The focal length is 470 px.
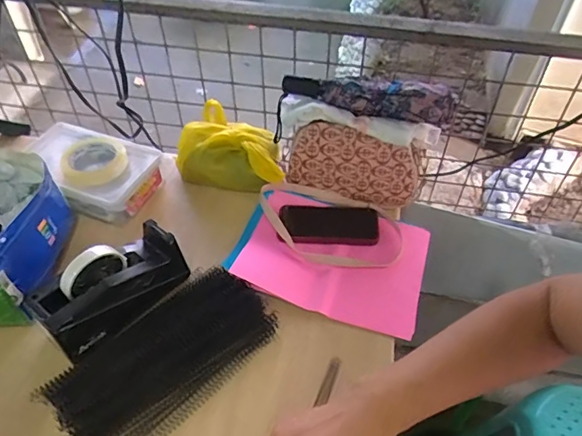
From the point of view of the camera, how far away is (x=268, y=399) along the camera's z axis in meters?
0.601

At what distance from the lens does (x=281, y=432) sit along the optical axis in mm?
346

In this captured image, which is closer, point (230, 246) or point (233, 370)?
point (233, 370)

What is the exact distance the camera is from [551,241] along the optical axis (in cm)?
93.0

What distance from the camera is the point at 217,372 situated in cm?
62.9

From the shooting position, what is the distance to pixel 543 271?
0.953m

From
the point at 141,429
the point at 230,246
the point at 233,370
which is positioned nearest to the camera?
the point at 141,429

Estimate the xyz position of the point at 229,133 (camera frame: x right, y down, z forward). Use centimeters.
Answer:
(-10.8, -15.0, 83.6)

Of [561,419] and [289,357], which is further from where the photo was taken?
[561,419]

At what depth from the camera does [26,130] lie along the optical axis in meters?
1.041

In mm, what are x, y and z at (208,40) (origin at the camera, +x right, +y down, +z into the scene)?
(-138, -300, 799)

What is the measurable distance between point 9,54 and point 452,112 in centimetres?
81.7

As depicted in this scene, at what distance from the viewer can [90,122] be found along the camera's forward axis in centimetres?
98.3

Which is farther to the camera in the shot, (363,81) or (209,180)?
(209,180)

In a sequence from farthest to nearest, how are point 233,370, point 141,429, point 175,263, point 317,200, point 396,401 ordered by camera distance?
point 317,200 → point 175,263 → point 233,370 → point 141,429 → point 396,401

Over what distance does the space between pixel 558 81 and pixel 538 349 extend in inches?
22.17

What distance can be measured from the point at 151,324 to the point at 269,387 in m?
0.181

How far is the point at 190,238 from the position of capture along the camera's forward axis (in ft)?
2.652

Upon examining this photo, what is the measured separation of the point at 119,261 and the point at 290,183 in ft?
1.087

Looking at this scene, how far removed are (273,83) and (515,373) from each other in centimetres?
61.7

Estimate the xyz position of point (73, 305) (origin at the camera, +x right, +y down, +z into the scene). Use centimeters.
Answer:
(-27.4, 11.1, 59.8)

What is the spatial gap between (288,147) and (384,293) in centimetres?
32.0

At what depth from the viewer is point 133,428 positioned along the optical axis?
572 millimetres
